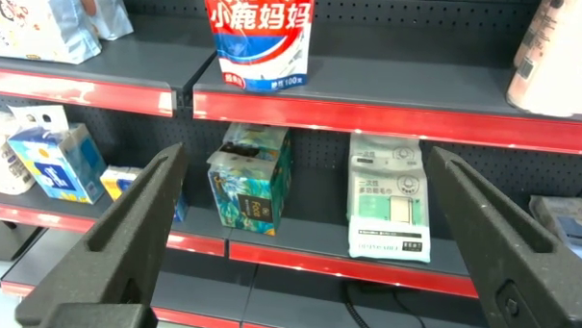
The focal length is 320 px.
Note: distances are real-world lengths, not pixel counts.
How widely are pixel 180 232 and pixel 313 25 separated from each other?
53.7 centimetres

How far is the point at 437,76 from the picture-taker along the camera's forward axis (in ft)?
1.607

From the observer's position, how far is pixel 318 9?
0.638m

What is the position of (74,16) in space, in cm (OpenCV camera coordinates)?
(-33.7, -23.0, 48.8)

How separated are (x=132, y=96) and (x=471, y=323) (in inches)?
43.24

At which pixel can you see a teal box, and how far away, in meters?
[252, 180], 0.611 meters

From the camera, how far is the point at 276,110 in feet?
1.476

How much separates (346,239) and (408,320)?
1.441 ft

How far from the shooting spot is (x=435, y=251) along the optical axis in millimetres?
714

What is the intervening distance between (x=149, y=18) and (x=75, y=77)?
26.5cm

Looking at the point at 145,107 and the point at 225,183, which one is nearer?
the point at 145,107

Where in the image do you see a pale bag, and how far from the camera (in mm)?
(389, 198), 707 mm

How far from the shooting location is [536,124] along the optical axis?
40.8 centimetres

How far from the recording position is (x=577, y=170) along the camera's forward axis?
0.781m

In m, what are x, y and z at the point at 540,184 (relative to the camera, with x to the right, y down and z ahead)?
(0.646, 0.053, 0.818)

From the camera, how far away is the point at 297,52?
17.30 inches

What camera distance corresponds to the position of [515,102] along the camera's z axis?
0.430 m

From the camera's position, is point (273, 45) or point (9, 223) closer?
point (273, 45)

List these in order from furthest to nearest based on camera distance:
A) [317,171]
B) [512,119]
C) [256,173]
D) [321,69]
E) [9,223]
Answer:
[9,223]
[317,171]
[256,173]
[321,69]
[512,119]
